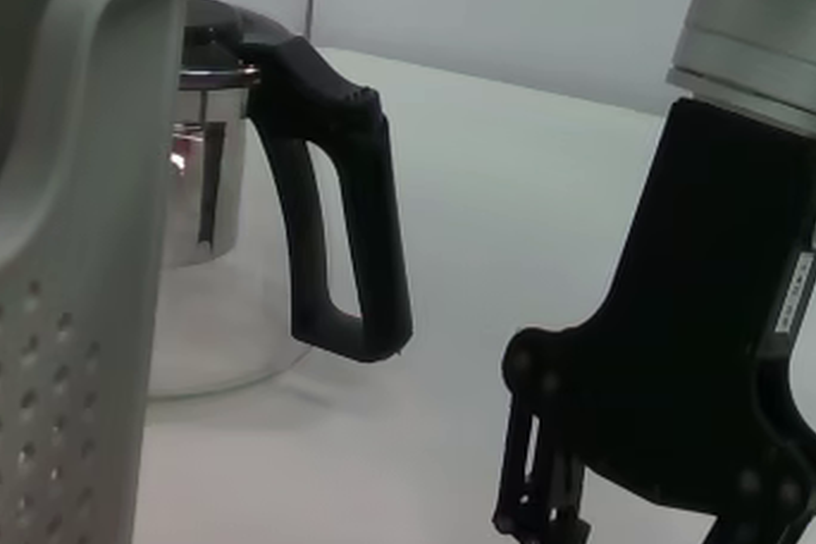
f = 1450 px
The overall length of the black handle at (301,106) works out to 10.9 cm.
